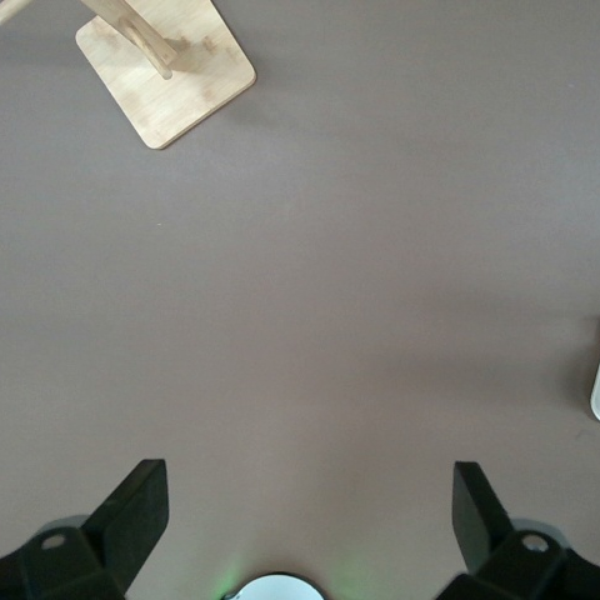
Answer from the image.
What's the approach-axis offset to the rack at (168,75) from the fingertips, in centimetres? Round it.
30cm
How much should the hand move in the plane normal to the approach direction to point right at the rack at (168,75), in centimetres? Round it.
15cm to the left, 25cm up
